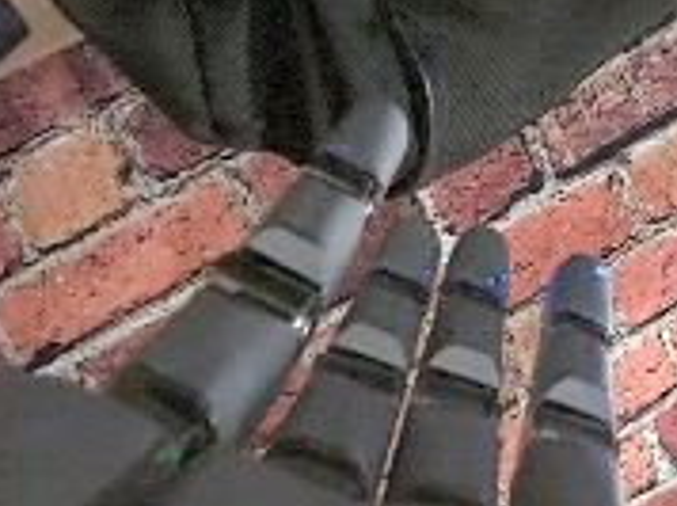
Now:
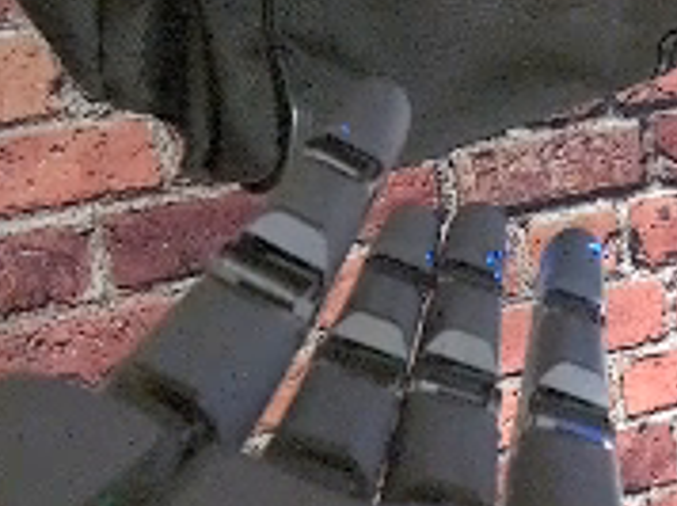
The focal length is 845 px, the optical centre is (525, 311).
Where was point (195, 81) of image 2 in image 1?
[311, 85]
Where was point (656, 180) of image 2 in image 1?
out of view
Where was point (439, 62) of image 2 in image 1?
out of view
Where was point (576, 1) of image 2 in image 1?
out of view
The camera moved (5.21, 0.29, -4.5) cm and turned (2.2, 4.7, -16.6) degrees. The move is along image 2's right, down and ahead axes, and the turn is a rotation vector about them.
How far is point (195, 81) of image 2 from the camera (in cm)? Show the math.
Same point in image 1: (311, 85)
Lens distortion: small, but non-square pixels can throw off triangulation
Depth by eye ≈ 31.2 cm
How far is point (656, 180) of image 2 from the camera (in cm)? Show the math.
Same point in image 1: out of view, so can't triangulate
Depth by eye ≈ 78.7 cm
